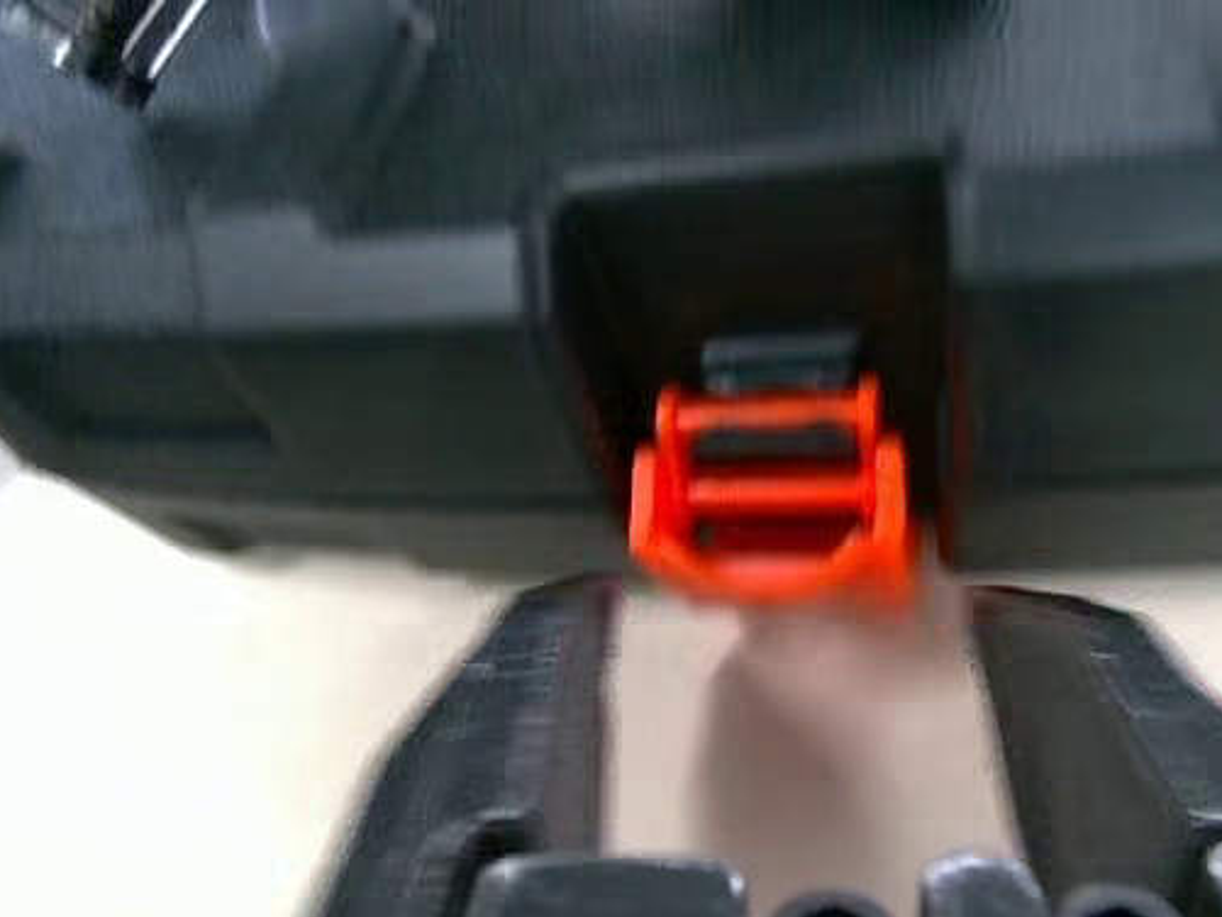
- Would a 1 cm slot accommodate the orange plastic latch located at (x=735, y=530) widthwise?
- No.
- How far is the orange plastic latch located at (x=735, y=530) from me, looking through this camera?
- I'd say 106 mm.
